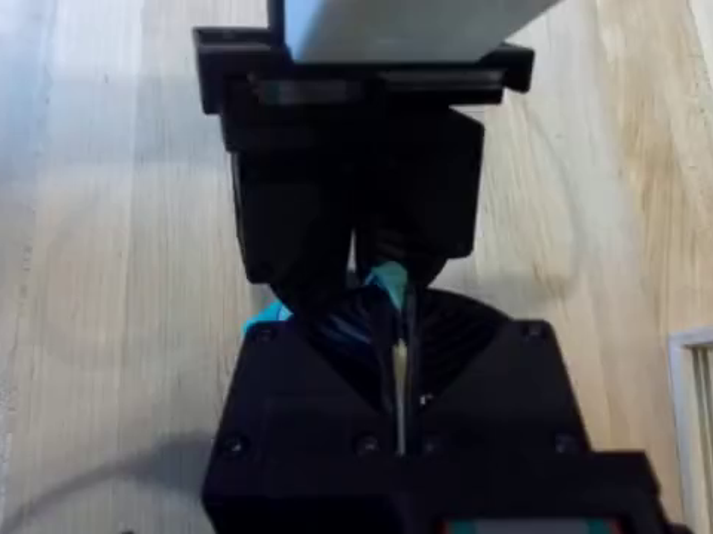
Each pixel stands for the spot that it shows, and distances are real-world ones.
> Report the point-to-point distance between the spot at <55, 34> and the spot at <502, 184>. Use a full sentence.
The Euclidean distance from the spot at <55, 34> to the spot at <502, 184> measures 28.4 centimeters.
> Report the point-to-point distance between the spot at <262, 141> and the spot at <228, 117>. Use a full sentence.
The Euclidean distance from the spot at <262, 141> to the spot at <228, 117> measures 1.2 centimeters.
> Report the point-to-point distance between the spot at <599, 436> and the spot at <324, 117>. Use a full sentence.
The Euclidean distance from the spot at <599, 436> to the spot at <324, 117> measures 26.1 centimeters.
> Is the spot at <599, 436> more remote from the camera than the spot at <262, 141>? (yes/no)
yes
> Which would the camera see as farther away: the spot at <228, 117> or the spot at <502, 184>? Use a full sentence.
Depth comparison of the spot at <228, 117> and the spot at <502, 184>: the farther is the spot at <502, 184>.
